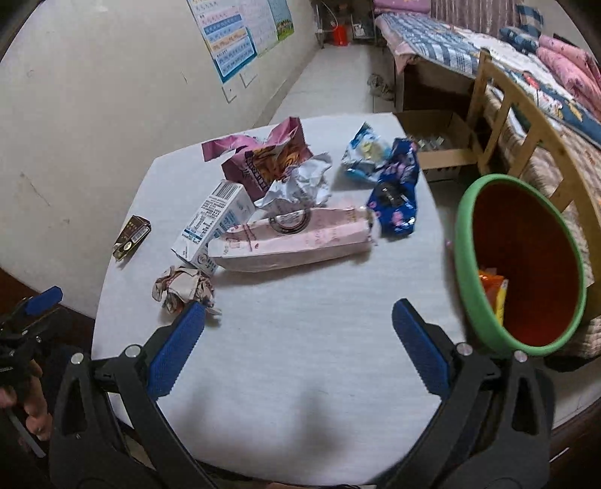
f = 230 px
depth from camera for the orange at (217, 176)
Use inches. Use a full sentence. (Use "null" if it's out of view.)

null

